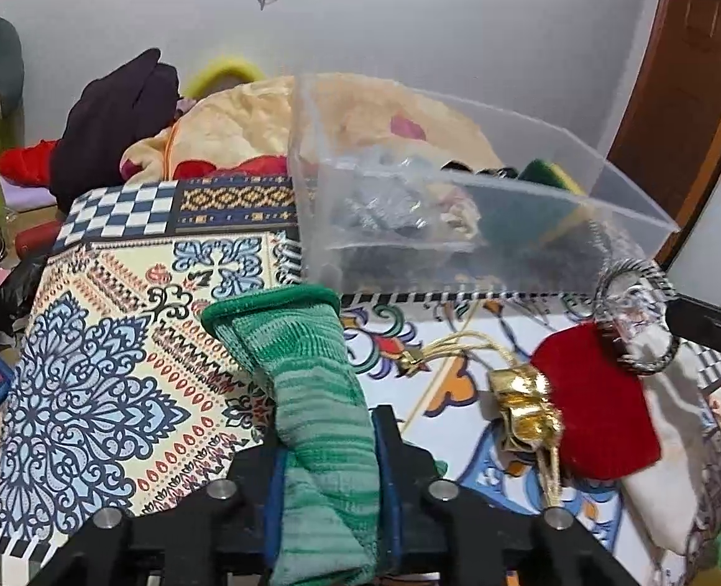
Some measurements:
the spot at (211, 204) or the spot at (584, 446) nearer camera = the spot at (584, 446)
lens-to-spot at (46, 217) distance = 623 mm
camera range to the spot at (473, 15) = 1304 mm
viewer distance to the spot at (191, 557) = 51 mm
closest between the spot at (477, 272) and the spot at (243, 158) = the spot at (477, 272)
